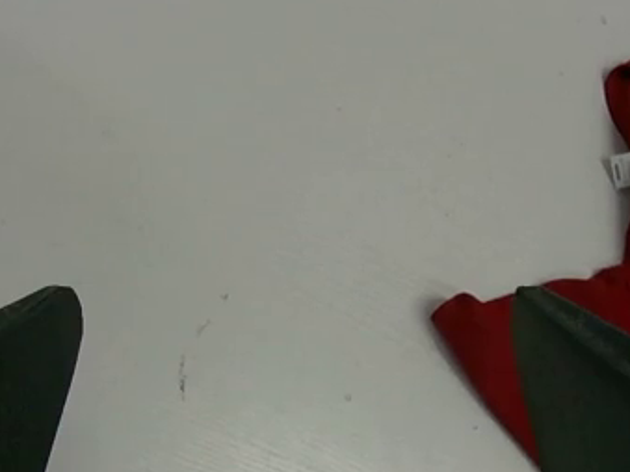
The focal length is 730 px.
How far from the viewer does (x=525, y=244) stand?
0.48 meters

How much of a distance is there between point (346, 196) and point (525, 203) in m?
0.13

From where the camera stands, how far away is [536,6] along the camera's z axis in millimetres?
547

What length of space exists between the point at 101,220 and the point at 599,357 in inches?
12.97

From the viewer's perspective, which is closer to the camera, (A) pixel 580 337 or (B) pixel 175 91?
(A) pixel 580 337

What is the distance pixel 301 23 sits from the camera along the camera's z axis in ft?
1.55

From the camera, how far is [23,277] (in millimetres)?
371

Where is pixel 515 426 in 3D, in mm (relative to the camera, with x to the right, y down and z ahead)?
(119, 113, 433)

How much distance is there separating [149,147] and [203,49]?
0.246 ft

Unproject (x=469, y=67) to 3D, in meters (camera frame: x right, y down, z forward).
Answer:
(0.108, -0.118, 0.507)

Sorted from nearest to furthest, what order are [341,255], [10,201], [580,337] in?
[580,337] < [10,201] < [341,255]

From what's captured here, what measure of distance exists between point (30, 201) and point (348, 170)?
185mm

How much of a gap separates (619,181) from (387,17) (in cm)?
20.4

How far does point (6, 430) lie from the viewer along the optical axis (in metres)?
0.12

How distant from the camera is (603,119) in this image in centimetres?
53.5

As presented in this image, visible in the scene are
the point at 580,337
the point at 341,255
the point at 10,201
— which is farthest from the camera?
the point at 341,255

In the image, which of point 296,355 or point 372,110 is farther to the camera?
point 372,110

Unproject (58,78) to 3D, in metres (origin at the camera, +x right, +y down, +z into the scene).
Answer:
(-0.145, -0.089, 0.408)

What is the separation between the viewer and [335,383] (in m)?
0.41

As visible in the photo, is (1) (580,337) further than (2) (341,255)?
No

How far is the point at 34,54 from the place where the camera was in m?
0.41

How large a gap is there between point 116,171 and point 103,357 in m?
0.10

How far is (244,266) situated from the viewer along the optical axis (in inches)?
16.19
